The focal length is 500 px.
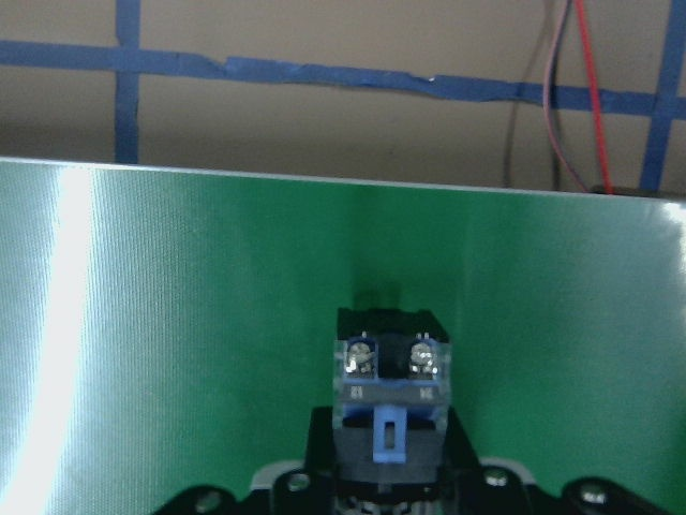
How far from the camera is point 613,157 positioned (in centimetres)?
22.5

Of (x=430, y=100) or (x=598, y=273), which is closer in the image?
(x=598, y=273)

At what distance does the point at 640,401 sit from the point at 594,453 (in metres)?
0.024

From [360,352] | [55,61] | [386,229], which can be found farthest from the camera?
[55,61]

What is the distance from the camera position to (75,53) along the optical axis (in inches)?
8.22

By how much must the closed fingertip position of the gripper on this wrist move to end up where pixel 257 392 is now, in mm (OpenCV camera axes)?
(-41, -13, 6)

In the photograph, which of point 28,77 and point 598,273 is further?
point 28,77

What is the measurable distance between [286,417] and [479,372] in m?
0.067

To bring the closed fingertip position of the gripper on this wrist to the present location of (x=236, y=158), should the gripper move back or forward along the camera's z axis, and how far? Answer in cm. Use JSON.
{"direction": "forward", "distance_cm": 5.9}

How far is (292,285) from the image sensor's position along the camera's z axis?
15.9cm

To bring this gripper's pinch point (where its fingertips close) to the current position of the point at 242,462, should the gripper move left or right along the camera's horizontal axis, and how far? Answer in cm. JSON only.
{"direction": "left", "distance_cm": 4.7}

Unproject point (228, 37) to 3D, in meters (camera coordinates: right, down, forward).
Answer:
(-0.049, -0.094, 0.210)

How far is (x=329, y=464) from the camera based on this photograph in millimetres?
124

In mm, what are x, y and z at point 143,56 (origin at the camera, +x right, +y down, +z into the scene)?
(-85, -86, 210)

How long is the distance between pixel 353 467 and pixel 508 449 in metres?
0.070

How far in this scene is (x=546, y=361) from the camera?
0.550 feet

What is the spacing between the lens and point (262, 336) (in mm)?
163

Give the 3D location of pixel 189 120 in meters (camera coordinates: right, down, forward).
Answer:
(-0.067, -0.060, 0.216)

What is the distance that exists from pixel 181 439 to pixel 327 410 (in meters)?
0.053

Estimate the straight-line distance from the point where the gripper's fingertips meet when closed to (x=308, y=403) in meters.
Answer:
0.027

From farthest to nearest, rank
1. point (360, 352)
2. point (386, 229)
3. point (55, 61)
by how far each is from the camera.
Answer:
point (55, 61) > point (386, 229) > point (360, 352)

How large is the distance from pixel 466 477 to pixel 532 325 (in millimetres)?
67

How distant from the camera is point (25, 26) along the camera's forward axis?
20.6cm

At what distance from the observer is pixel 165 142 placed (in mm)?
217

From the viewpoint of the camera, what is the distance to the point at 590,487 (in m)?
0.104

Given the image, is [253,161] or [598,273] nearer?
[598,273]

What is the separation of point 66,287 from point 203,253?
45 mm
